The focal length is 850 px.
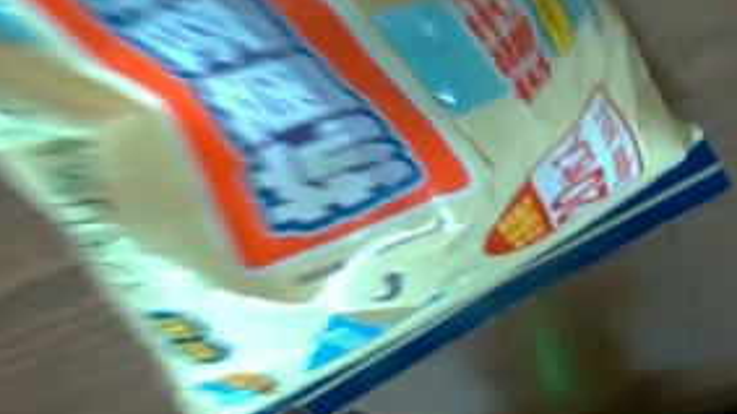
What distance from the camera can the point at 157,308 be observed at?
158mm

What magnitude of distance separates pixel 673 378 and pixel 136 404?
0.191 m

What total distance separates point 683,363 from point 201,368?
0.657 feet

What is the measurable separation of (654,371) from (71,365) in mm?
200

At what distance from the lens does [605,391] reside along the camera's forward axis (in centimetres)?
32.0

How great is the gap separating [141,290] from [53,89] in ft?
0.136

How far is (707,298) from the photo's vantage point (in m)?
0.275

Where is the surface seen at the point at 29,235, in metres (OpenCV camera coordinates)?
(-0.084, 0.007, 0.206)

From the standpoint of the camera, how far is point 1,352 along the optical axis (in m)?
0.248

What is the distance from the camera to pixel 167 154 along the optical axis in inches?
5.58

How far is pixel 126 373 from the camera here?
0.265 m

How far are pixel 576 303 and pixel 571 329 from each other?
17 mm

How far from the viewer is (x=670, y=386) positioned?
0.323 m

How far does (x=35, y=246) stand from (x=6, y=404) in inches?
3.52

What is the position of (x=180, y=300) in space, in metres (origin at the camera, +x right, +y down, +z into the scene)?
(-0.035, 0.017, 0.157)

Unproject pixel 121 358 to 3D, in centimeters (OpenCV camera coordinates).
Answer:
(-7.6, 4.6, 25.8)

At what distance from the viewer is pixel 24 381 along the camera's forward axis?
0.858 feet

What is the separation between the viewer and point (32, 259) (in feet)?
0.702
